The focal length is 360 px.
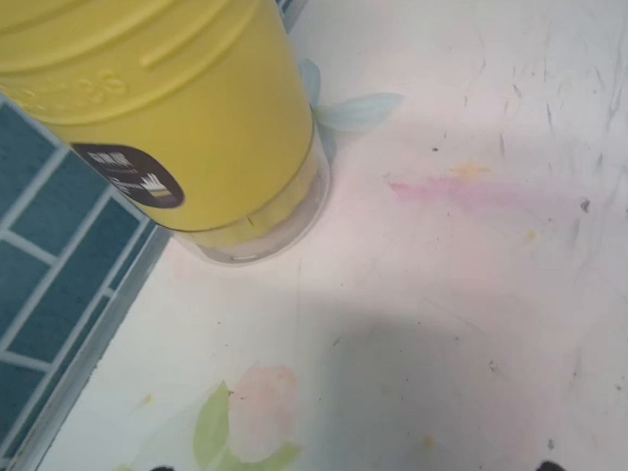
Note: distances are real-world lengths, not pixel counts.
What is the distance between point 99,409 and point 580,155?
31.5cm

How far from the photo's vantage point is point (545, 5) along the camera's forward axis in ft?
0.906

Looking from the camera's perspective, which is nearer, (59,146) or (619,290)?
(619,290)

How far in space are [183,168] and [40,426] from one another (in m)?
0.183

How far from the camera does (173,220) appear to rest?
0.195 meters

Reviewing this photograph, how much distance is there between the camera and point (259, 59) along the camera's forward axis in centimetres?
15.8

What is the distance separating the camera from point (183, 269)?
0.824 ft

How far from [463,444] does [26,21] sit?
0.209 metres

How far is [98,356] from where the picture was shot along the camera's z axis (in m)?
0.240

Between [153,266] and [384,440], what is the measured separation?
7.25 inches

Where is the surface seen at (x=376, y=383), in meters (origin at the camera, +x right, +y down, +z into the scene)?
(0.032, 0.071, 0.178)

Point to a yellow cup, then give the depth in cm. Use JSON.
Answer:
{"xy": [125, 71], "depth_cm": 13.2}

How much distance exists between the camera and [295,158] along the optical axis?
0.197 m

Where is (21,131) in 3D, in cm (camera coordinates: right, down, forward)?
(-17.2, -5.8, 24.4)

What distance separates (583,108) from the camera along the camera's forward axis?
0.720 ft

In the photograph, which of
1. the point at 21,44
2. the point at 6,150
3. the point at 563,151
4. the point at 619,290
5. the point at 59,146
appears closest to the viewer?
the point at 21,44

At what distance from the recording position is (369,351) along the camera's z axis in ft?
0.615

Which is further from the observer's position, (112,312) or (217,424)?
(112,312)
